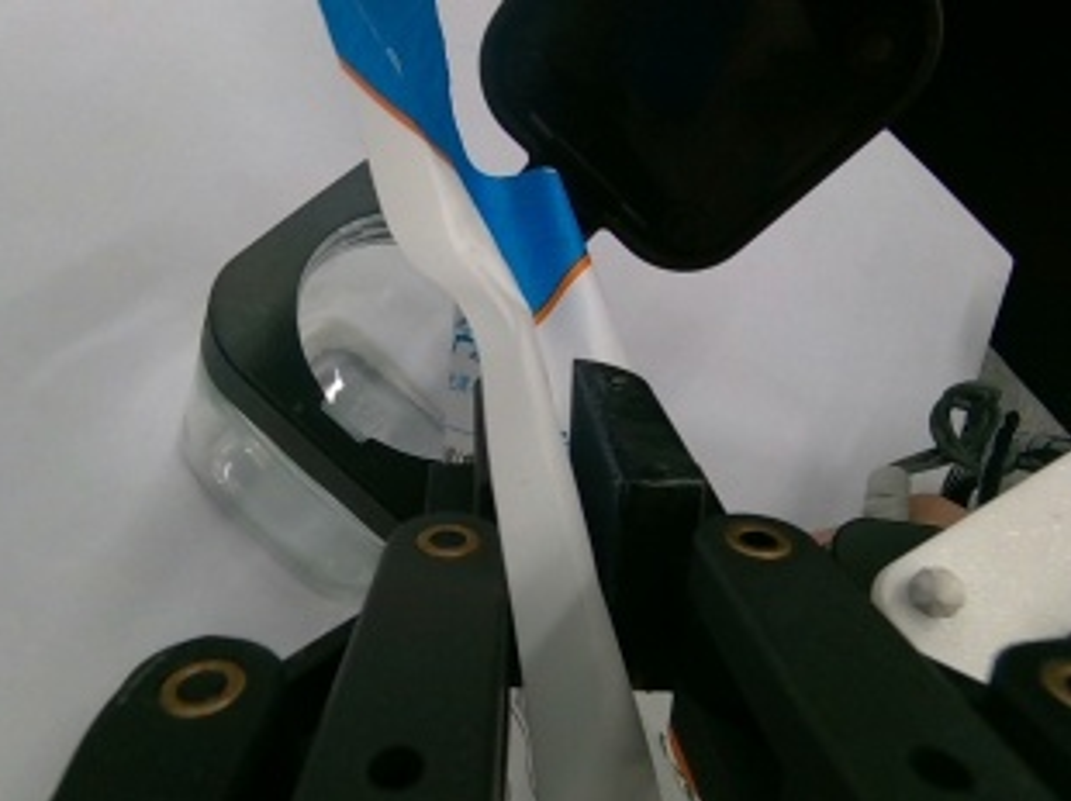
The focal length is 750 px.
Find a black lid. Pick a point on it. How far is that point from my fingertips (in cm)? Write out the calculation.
Where the fingertips would meet: at (547, 427), depth ≈ 11.2 cm
Black lid: at (696, 105), depth ≈ 15.1 cm
Forward = object depth − fingertip depth = 15.1 − 11.2 = 3.9 cm
Right of the fingertips ≈ 3.4 cm
Down from the fingertips ≈ -6.4 cm
Distance = √(forward² + right² + down²) = √(3.9² + 3.4² + (-6.4)²) = 8.2 cm
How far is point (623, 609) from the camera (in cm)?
8.1
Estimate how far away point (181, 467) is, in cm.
20.3
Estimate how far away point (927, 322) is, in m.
0.379
